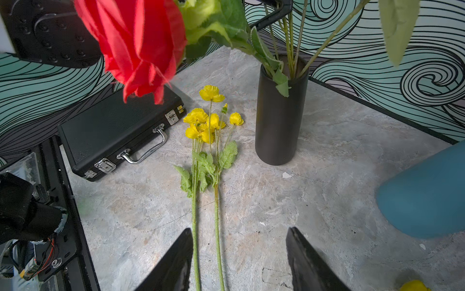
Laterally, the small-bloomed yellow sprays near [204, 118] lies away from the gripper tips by 100mm to the left.
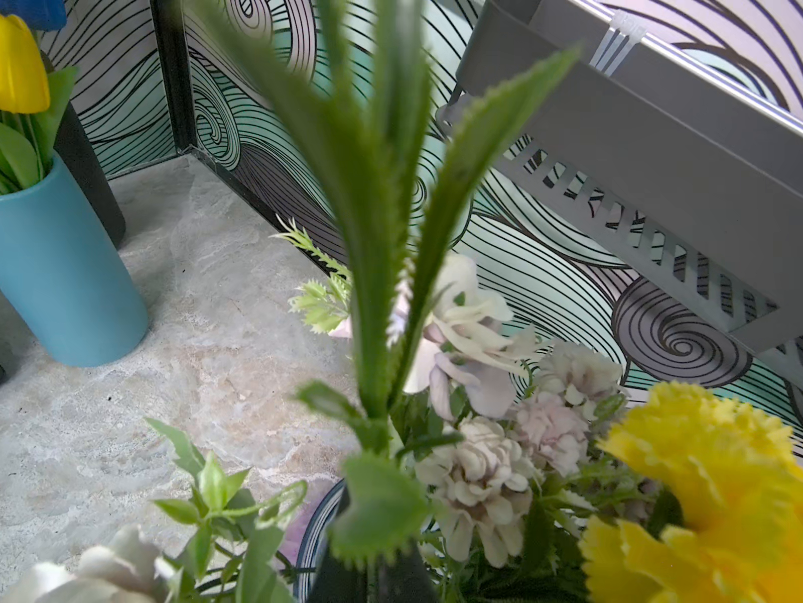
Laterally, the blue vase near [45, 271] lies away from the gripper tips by 272mm to the left.
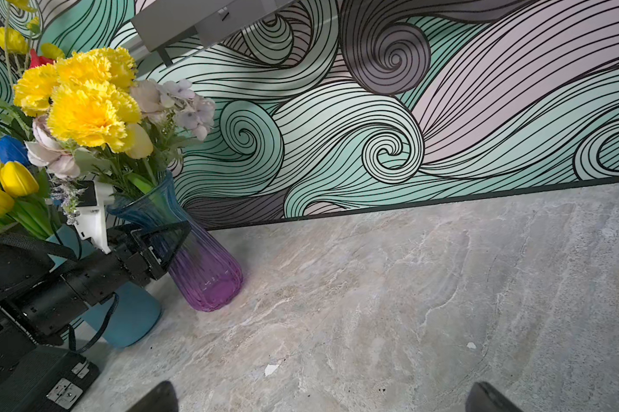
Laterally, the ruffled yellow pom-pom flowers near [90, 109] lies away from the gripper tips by 230mm to the left.
